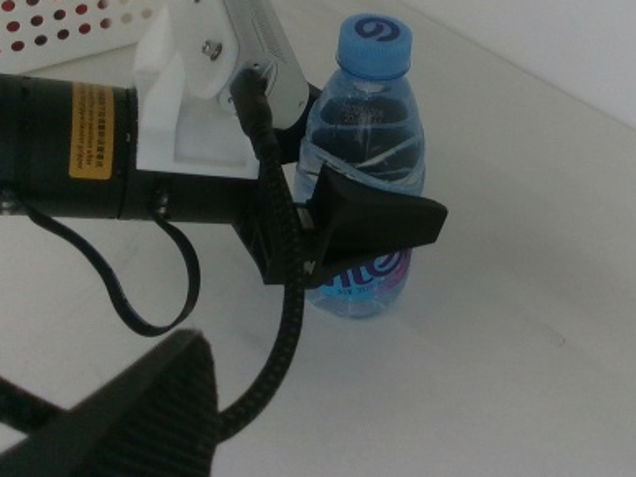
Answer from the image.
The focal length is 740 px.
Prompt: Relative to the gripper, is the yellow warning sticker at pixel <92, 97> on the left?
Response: yes

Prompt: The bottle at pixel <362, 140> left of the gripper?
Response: yes

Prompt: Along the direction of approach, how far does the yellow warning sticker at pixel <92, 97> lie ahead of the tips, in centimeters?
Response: 18.1

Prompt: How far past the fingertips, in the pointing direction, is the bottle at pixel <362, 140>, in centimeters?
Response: 20.7

